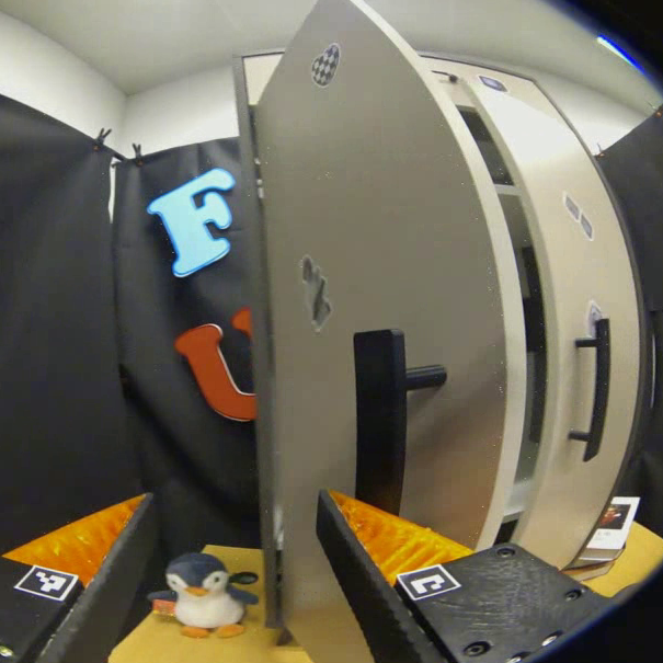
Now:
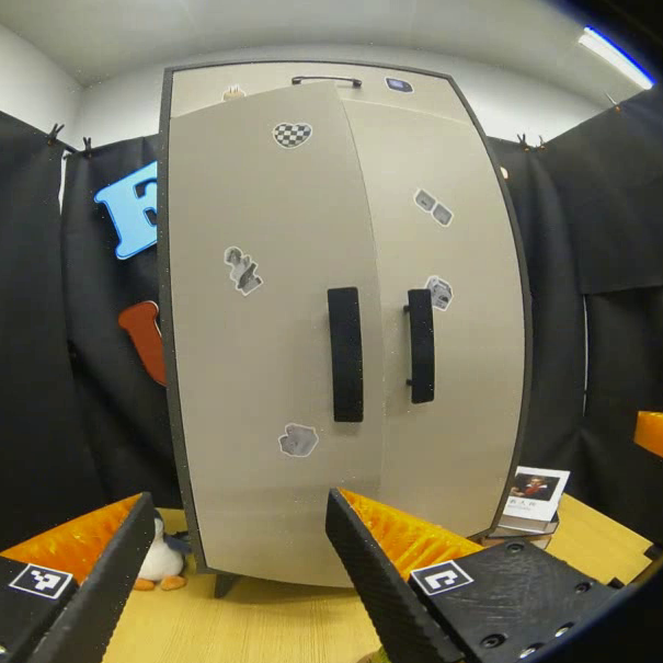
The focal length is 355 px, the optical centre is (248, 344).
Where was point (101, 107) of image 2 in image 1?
[148, 116]
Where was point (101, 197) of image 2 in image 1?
[155, 208]
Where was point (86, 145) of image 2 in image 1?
[135, 152]
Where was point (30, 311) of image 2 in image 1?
[77, 332]
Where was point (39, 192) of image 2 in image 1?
[86, 200]
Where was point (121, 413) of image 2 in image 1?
[176, 444]
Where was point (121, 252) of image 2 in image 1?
[178, 269]
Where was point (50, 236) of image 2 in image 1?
[100, 249]
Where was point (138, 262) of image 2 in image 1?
[199, 281]
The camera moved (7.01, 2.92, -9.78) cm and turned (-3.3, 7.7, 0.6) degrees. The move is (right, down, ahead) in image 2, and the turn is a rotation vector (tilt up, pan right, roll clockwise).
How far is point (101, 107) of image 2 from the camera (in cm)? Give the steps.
Match in image 1: (148, 116)
Lens distortion: too large to triangulate
Depth ~ 129.6 cm
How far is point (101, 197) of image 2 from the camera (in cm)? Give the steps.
Match in image 1: (155, 208)
Lens distortion: too large to triangulate
Depth ~ 102.1 cm
